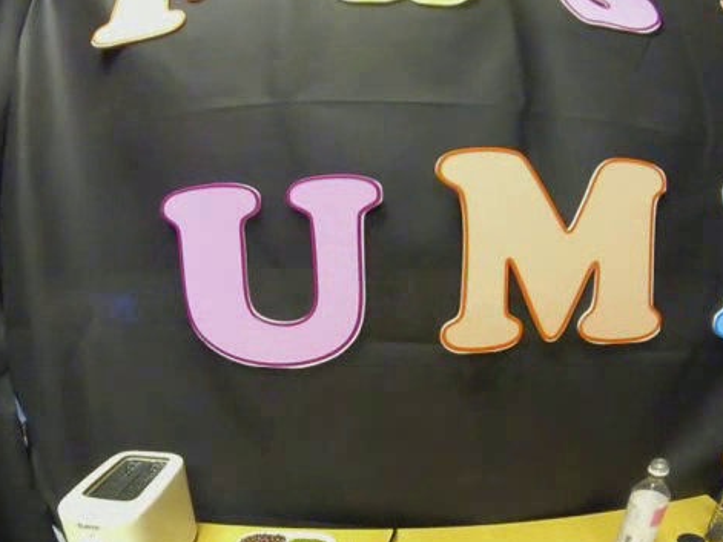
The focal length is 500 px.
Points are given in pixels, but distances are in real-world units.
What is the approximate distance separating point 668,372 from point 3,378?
43.02 inches

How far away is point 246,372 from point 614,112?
680 millimetres

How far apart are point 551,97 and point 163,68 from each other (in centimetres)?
56.1

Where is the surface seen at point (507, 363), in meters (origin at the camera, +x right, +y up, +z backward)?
(0.198, -0.133, -0.630)

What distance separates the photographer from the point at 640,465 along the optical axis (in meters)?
0.651

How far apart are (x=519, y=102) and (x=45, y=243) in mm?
750

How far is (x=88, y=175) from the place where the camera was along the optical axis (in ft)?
2.236

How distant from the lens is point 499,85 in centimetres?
61.4

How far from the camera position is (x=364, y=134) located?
0.628 metres

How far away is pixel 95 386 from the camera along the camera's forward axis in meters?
0.676

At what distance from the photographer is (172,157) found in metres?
0.665

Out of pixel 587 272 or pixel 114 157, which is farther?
pixel 114 157

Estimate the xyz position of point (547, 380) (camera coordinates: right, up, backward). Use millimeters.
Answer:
(261, -160, -632)

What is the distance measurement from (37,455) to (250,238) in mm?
575

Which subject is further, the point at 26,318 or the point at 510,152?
the point at 26,318

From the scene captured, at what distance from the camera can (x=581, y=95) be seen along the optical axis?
0.605m

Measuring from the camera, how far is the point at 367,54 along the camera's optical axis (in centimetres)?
62.8

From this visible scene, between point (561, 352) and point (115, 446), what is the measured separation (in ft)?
2.307

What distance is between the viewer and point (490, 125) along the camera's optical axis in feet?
2.022

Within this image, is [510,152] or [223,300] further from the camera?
[223,300]

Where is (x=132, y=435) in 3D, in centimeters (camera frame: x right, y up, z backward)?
(-36.3, -28.6, -67.5)
